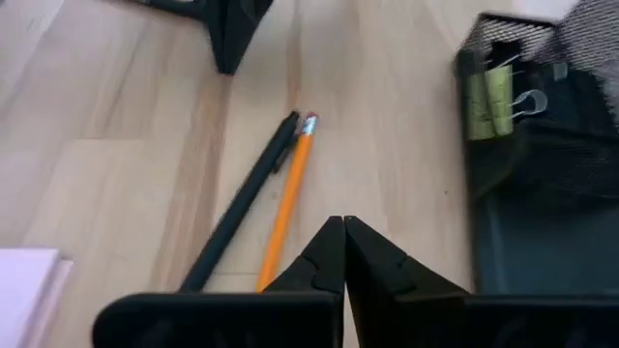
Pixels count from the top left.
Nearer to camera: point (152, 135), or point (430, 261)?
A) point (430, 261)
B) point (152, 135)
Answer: A
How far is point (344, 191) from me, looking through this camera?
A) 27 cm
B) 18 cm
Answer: B
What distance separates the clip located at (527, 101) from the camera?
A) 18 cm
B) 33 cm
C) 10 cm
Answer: A
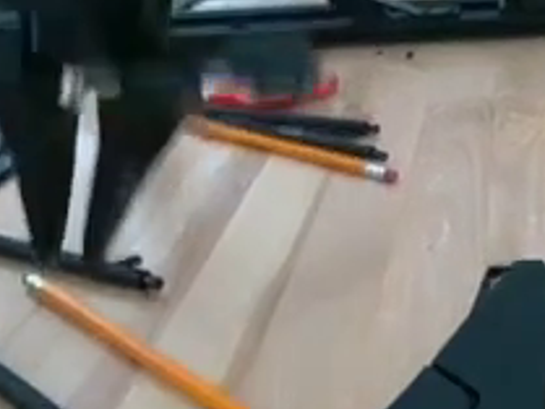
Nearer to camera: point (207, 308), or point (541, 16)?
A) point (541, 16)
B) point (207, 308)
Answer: B
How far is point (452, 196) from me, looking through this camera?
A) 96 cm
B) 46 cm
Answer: B
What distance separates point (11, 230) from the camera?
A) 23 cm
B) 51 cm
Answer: B
